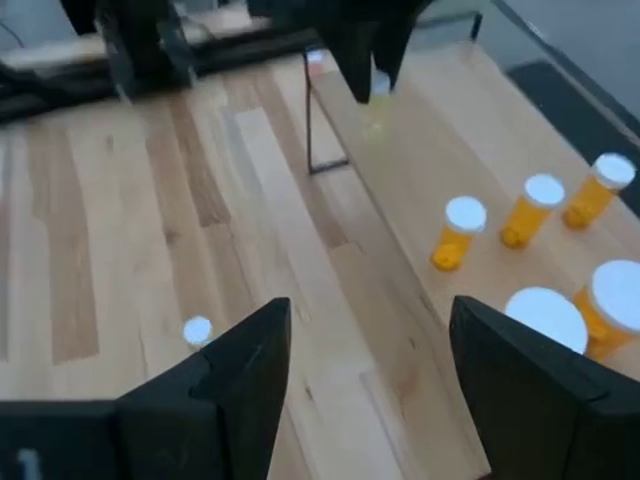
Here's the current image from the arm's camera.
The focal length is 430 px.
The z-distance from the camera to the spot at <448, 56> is 47 cm.
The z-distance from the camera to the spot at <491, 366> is 8 cm.
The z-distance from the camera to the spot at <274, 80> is 69 cm.
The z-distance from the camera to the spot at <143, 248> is 52 cm.
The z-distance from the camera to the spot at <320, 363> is 44 cm.
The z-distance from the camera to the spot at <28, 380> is 44 cm.
